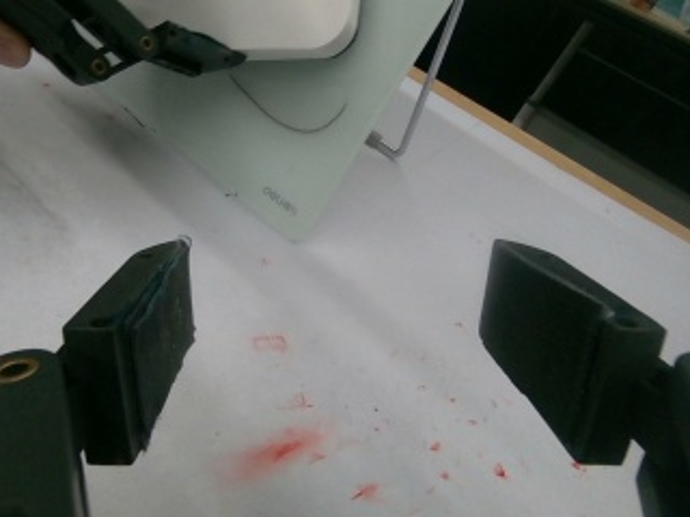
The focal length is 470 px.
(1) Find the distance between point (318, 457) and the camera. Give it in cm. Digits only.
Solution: 16.3
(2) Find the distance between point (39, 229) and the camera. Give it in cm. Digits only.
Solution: 18.4
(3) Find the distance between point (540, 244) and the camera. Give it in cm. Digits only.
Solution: 31.7
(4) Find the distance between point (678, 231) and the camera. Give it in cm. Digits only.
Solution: 42.9
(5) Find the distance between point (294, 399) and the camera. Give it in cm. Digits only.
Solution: 17.5
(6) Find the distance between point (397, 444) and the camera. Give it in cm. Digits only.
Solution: 17.8
